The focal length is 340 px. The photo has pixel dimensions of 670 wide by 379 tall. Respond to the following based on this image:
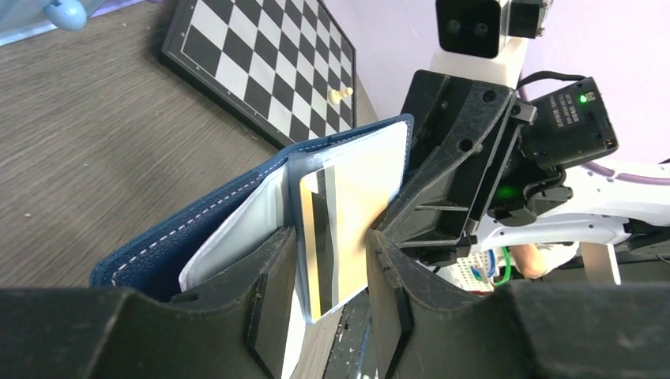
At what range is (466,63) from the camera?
22.4 centimetres

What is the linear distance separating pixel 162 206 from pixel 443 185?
206 mm

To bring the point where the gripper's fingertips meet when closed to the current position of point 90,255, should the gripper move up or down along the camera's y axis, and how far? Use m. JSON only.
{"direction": "down", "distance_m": 0.022}

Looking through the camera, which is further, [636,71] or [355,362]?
[636,71]

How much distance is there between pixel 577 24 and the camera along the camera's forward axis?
56.7 cm

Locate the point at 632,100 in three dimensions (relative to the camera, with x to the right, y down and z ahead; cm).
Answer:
(54.3, -16.4, 61.6)

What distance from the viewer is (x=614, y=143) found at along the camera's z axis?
9.48 inches

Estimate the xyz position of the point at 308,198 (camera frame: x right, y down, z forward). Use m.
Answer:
(-0.010, 0.003, 0.135)

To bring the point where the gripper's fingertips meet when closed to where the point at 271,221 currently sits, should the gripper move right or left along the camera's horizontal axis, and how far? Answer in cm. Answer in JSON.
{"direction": "left", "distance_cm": 2.1}

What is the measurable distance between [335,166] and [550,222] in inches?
16.49

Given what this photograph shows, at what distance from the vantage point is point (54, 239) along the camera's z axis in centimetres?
19.7

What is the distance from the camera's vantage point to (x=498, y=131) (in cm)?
20.0

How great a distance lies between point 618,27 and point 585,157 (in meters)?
0.478

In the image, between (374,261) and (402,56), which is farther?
(402,56)

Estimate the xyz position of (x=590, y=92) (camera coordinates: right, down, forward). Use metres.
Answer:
(0.183, -0.070, 0.241)

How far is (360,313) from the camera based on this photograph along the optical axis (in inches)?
18.34

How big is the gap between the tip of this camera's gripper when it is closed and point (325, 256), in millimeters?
13

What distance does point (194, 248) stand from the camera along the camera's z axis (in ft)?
0.356

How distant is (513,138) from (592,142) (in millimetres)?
81

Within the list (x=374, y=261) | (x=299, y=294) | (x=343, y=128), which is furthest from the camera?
(x=343, y=128)

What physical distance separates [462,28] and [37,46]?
267 mm

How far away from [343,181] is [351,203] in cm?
1.5

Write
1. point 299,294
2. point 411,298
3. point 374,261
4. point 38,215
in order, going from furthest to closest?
1. point 38,215
2. point 299,294
3. point 374,261
4. point 411,298

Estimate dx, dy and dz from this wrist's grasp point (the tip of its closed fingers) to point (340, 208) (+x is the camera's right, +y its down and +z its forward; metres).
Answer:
(0.005, -0.011, 0.001)

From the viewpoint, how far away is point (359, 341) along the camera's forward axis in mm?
444

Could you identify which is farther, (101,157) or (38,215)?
(101,157)

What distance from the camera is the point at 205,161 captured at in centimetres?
30.5
